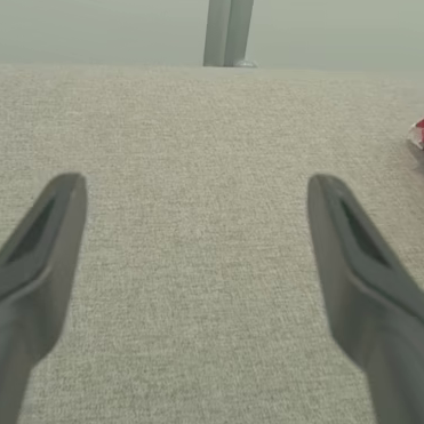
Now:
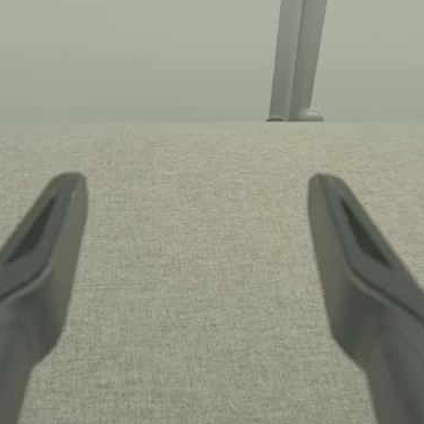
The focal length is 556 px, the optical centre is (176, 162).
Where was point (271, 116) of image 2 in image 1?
[204, 58]
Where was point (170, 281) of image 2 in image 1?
hidden
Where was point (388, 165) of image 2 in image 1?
[305, 107]
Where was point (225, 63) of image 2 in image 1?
[157, 9]
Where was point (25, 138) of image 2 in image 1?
out of view
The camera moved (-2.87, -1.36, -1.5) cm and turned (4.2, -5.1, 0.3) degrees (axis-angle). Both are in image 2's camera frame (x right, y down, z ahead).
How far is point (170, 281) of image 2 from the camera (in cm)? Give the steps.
Match in image 1: hidden, so can't triangulate
Depth by eye ≈ 30.3 cm
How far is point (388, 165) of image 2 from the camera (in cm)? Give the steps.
Match in image 1: (305, 107)
Lens distortion: small
Corrected for the turn = (305, 107) rotated by (-4.2, 5.1, -0.3) degrees = (357, 146)
Disparity in x = 357 − 388 = -31 px
Pixels from centre = 357 − 176 = 181 px
Depth = (focal length × move right − pixels from centre × move ahead) / disparity = (556 × (-2.87) − 181 × (-1.5)) / (-31) = (-1595.72 − (-271.5)) / (-31) = -1324.22 / (-31) = 42.7 cm
